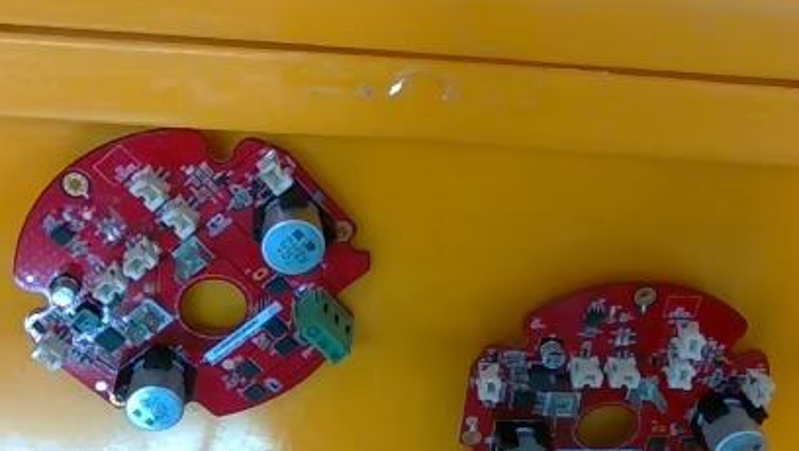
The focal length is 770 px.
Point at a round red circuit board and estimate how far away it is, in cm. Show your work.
Position in the image: (187, 216)
Edge pixels: (18, 251), (341, 288)
Size in the image = sqrt((341 - 18)^2 + (288 - 251)^2) = 325 px
Real size: about 8.7 cm
Distance = focal length * real size / size in the image = 770 * 8.7 / 325 = 20.6 cm
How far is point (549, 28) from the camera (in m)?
0.136
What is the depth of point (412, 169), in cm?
21.0
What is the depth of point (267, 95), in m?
0.138
